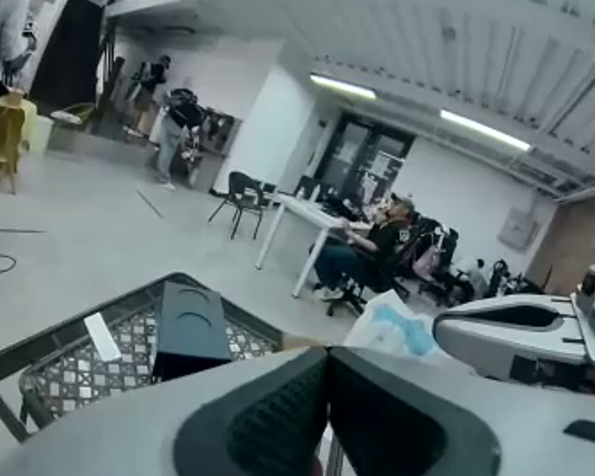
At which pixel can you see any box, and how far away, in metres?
(192, 331), 0.55 m
